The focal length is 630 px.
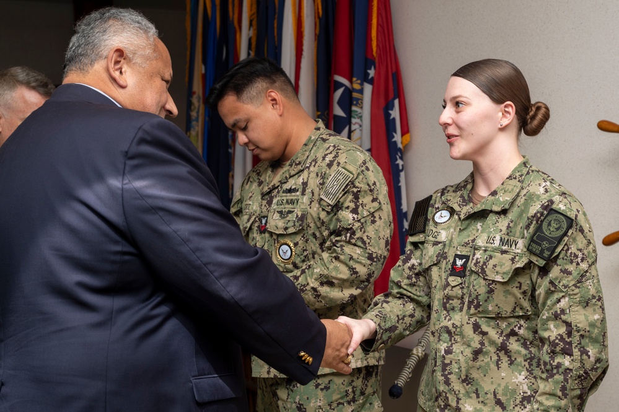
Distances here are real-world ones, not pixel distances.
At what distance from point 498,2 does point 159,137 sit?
209 cm

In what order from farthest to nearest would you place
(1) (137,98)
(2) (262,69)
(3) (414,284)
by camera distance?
(2) (262,69)
(3) (414,284)
(1) (137,98)

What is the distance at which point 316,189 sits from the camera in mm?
2125

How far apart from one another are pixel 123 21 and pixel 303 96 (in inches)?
78.0

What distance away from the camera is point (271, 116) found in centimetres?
229

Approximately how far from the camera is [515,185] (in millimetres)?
1603

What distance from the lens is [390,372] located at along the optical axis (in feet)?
9.60

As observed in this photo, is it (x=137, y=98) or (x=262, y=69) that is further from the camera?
(x=262, y=69)

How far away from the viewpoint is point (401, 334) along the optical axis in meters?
1.79

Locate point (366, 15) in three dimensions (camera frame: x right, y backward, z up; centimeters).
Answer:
(29, -322, 98)

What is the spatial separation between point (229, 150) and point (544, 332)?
292 cm

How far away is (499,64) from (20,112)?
5.73 ft

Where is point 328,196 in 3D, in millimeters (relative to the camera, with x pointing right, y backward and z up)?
(61, -2068, 33)

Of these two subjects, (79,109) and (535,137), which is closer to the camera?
(79,109)

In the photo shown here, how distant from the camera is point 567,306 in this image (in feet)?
4.74

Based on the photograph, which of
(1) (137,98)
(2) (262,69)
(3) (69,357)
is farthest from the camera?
(2) (262,69)

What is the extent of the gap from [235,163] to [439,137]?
133 cm

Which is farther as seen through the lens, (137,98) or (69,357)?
(137,98)

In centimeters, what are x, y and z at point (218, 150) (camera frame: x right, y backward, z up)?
(-61, -421, 37)

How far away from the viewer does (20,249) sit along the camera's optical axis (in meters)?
1.20

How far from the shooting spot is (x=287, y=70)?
351 cm

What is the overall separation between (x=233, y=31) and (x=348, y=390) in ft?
8.89

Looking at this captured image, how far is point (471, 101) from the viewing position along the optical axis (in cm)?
165
